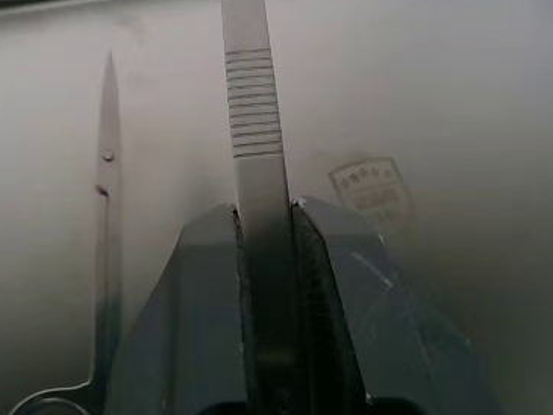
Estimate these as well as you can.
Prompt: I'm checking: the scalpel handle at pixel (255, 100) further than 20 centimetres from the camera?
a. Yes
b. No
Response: b

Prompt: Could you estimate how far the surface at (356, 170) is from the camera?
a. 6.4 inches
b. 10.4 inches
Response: a

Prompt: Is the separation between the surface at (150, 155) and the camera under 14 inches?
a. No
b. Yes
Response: b

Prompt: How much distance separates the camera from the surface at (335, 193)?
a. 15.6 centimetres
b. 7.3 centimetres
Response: a

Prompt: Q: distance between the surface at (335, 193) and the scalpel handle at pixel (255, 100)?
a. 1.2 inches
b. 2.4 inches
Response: b

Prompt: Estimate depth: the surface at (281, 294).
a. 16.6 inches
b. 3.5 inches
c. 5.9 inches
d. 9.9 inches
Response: b

